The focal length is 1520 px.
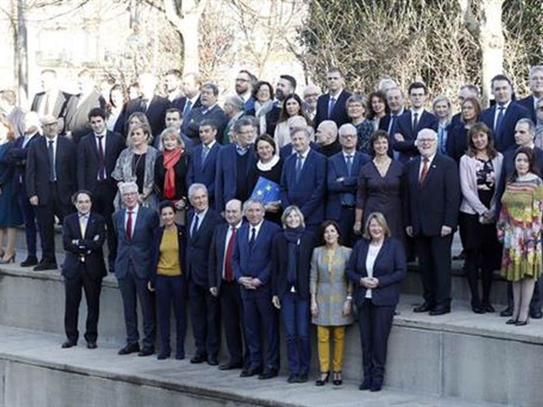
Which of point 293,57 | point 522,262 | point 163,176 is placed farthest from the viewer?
point 293,57

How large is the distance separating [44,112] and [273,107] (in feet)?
12.3

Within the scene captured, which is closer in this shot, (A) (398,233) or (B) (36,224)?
(A) (398,233)

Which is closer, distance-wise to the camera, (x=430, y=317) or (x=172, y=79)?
(x=430, y=317)

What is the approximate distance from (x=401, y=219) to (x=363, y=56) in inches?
467

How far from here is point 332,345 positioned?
49.0 feet

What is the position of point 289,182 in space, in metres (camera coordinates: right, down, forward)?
(0.18, -0.20, 15.01)

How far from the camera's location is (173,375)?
15.8 m

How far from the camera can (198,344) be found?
1633 cm

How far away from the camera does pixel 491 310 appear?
14680 mm

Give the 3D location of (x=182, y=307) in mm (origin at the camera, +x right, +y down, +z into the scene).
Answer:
(-958, 1122, 16331)

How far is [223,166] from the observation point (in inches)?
620

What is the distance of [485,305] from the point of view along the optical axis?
14673 mm

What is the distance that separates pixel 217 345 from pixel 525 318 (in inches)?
147

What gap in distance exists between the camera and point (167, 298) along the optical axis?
1641 centimetres

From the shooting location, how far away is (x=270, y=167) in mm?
15344

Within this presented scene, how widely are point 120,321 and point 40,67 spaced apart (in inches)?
1668

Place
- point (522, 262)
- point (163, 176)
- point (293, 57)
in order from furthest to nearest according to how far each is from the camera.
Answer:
point (293, 57), point (163, 176), point (522, 262)

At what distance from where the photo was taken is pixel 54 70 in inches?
770

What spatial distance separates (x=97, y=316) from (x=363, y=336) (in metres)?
4.07

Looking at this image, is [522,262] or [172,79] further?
[172,79]

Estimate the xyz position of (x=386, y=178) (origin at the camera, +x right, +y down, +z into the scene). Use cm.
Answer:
(110, -24, 1447)

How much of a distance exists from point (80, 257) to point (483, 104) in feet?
21.4
